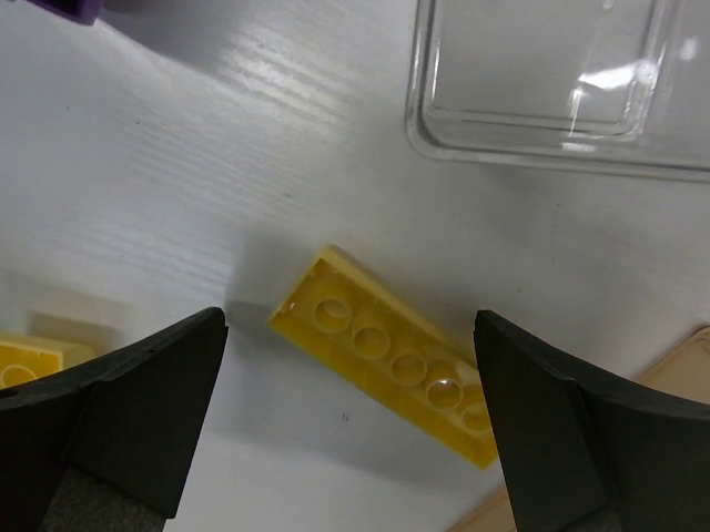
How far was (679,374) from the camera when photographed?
15.3cm

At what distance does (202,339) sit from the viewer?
13.1 centimetres

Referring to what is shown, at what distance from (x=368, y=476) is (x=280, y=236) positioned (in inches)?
4.06

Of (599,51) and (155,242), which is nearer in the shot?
(599,51)

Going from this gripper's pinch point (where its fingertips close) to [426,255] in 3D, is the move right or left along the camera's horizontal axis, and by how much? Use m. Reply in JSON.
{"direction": "right", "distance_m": 0.026}

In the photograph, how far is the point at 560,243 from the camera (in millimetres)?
142

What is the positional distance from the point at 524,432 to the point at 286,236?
0.090m

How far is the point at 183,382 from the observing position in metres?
0.117

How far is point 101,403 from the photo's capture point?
8.1cm

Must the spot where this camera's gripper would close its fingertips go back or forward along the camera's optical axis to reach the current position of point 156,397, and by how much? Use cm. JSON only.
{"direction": "back", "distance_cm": 4.7}

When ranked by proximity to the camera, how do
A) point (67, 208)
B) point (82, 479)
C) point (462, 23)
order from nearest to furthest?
1. point (82, 479)
2. point (462, 23)
3. point (67, 208)

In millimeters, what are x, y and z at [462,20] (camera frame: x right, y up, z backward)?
(28, 69, -123)

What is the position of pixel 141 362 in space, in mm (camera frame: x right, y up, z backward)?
(-50, -22, -96)

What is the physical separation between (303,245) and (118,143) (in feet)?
0.217

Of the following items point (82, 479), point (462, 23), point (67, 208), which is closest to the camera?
point (82, 479)

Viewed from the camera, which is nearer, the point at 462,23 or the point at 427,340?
the point at 462,23

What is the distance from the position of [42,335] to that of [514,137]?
178 millimetres

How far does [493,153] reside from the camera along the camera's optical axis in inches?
5.27

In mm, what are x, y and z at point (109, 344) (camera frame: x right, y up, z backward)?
(-94, -30, -158)

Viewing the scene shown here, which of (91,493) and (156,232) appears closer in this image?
(91,493)

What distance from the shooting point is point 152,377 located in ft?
0.330

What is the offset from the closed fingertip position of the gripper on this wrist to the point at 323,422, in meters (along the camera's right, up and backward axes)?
(-0.010, -0.042, -0.017)

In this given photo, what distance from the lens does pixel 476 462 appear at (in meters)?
0.155

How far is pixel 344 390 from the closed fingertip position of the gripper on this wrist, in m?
0.031

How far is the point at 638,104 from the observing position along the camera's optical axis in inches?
5.05

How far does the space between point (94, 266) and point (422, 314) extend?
114 mm

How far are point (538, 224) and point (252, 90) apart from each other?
99 millimetres
